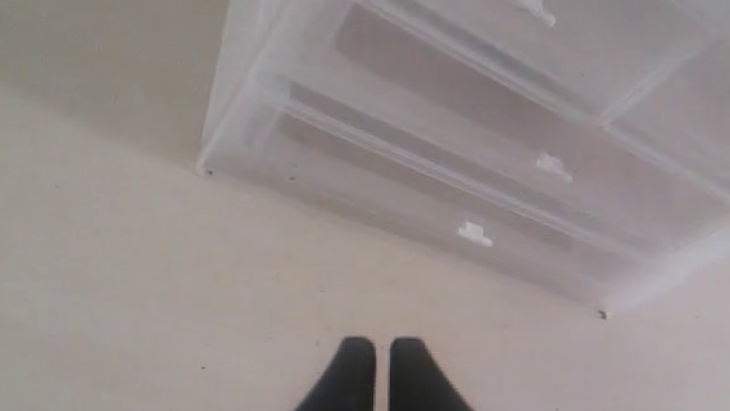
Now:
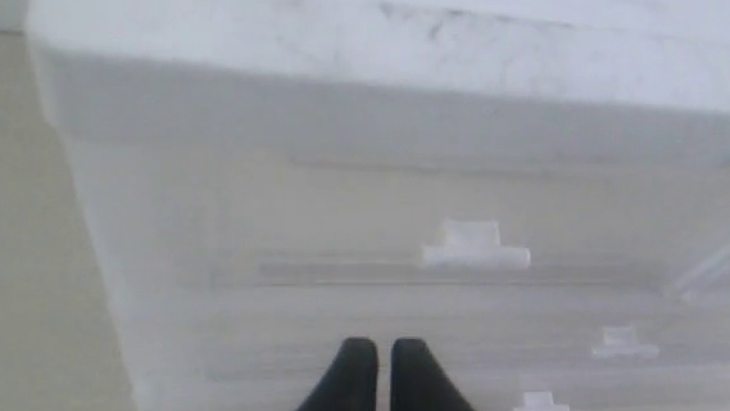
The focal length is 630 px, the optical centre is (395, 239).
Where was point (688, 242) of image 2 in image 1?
[625, 64]
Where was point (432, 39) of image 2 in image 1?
out of view
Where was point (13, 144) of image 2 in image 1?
out of view
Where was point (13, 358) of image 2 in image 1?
[99, 75]
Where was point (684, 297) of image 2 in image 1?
[603, 128]
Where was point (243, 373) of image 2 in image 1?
[320, 98]
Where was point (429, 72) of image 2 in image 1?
out of view
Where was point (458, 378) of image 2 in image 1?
[443, 169]
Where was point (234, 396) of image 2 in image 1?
[293, 128]
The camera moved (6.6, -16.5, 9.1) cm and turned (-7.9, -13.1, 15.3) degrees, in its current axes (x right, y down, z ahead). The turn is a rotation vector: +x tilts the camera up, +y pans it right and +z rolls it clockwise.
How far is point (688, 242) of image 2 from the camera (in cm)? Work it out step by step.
Match in image 1: (625, 64)
Lens distortion: small
With the camera's turn undone = (625, 64) rotated by (7.9, 13.1, -15.3) degrees = (745, -147)
Parallax in y = -147 − 242 = -389 px
Pixels from centre = -147 − 239 = -386 px
Depth = (focal length × move down − pixels from centre × move ahead) / parallax = (630 × (-16.5) − (-386) × 9.1) / (-389) = (-10395 − (-3512.6)) / (-389) = -6882.4 / (-389) = 17.7 cm
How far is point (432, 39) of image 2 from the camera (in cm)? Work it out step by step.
Match in image 1: out of view, so can't triangulate
Depth by eye ≈ 9.8 cm
